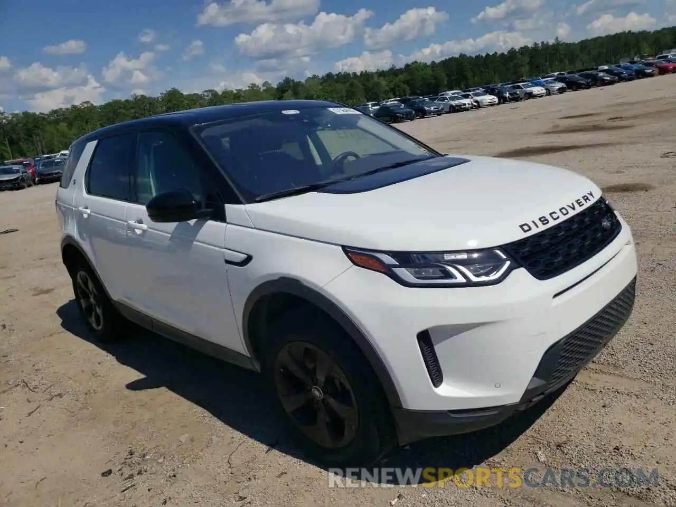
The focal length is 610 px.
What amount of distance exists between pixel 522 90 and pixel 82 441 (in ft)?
171

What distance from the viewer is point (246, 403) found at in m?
4.10

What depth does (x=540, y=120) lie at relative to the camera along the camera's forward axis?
2461cm

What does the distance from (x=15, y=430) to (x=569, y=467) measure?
3.67 m

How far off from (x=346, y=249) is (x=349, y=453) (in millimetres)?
1062

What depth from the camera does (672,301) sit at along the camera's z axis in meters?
4.55

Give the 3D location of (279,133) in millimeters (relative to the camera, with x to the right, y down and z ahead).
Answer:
(-387, -793, 4016)

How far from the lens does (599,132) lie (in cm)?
1673

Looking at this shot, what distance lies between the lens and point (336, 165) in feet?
12.8

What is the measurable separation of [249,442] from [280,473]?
0.42 m

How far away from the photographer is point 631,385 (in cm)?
355

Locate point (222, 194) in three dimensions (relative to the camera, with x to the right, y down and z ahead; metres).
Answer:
(-0.67, -0.34, 3.51)

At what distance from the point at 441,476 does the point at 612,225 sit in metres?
1.67

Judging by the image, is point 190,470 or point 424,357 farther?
point 190,470

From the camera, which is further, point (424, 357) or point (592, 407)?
point (592, 407)

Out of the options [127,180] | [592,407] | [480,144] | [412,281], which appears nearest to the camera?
[412,281]

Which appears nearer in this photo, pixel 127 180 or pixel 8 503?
pixel 8 503

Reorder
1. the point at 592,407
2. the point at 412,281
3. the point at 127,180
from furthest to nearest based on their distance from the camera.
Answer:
1. the point at 127,180
2. the point at 592,407
3. the point at 412,281

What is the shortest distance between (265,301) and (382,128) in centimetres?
201

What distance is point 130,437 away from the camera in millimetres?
3930

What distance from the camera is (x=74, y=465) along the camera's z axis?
3.73 m

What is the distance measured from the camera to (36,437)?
4.15 metres

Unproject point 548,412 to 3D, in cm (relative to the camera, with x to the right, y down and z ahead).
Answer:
(119, 90, 342)
